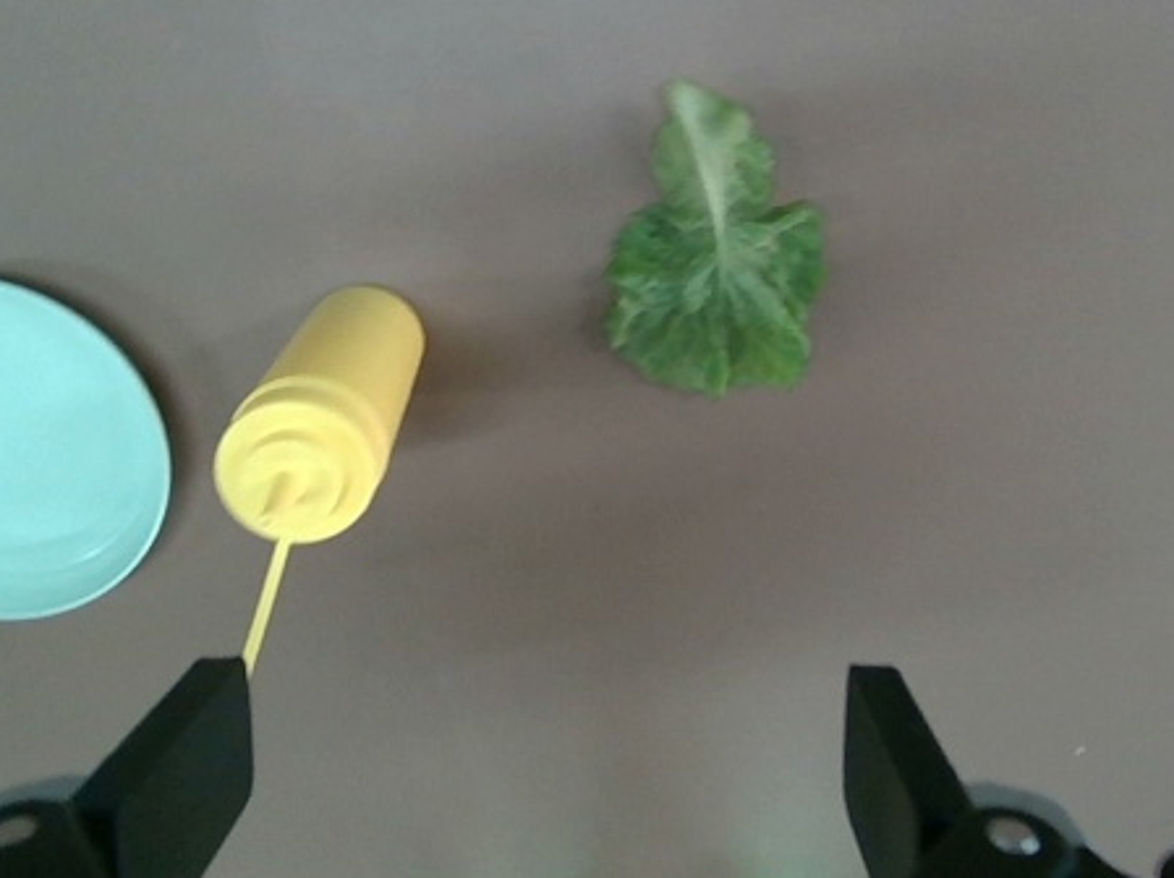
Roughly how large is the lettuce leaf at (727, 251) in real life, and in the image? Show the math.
Physical size ≈ 14.0 cm
Endpoints: (683, 387), (764, 142)
Size in pixels = √((764 - 683)² + (387 - 142)²) = 258 px
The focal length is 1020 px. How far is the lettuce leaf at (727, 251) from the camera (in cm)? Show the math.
Distance = focal length × physical size / size in pixels = 1020 × 14.0 / 258 = 55.3 cm
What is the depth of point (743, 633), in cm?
61.8
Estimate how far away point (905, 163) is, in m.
0.534
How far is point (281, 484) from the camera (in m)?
0.385
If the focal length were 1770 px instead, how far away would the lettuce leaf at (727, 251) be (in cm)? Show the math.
Distance = focal length × physical size / size in pixels = 1770 × 14.0 / 258 = 96.0 cm
